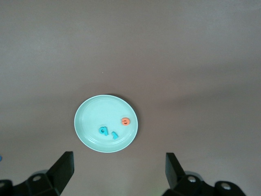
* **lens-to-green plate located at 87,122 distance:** 51.0 cm
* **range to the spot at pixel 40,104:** 49.7 cm
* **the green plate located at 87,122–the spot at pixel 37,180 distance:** 41.5 cm
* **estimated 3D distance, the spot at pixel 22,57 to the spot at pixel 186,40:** 47.2 cm
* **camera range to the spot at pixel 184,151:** 54.6 cm
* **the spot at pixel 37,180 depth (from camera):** 10.3 cm
